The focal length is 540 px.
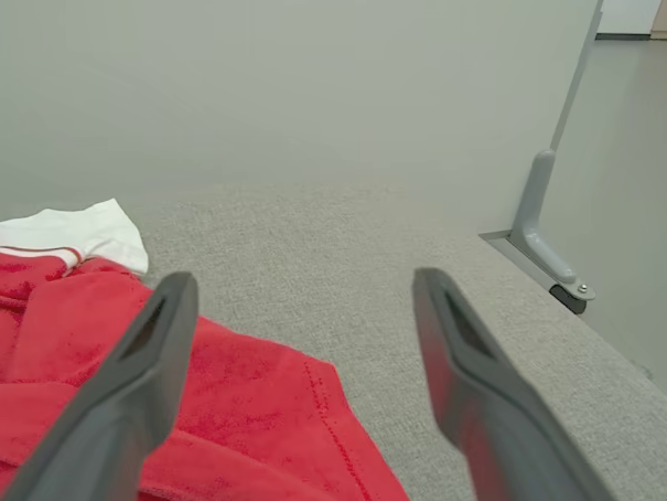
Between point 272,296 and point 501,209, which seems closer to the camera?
point 272,296

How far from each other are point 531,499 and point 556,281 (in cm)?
102.1

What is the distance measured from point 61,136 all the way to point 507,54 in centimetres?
65.4

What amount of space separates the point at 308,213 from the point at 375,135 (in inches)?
16.75

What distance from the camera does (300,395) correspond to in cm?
25.8

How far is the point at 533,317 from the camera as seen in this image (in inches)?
14.54

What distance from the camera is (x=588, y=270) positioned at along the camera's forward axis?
45.05 inches

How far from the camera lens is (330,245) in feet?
1.31

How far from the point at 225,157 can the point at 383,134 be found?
0.25 metres

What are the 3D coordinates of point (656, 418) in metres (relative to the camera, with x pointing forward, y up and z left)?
(0.311, -0.092, -0.175)

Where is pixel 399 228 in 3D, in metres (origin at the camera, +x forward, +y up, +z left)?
(0.438, 0.017, -0.052)

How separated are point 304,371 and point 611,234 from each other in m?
1.16

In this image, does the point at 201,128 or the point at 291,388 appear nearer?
the point at 291,388

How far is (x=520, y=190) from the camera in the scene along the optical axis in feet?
3.33

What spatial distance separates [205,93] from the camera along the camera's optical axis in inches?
27.34

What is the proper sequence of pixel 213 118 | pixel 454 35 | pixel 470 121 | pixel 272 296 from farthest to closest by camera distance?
pixel 470 121 → pixel 454 35 → pixel 213 118 → pixel 272 296

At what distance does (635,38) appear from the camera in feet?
10.05

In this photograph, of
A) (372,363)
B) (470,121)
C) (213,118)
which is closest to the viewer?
(372,363)

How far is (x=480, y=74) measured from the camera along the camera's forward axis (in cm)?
84.8

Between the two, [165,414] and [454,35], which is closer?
[165,414]

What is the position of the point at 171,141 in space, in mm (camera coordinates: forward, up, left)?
(710, 145, 217)

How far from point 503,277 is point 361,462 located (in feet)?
0.70

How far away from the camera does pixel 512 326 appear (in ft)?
1.16
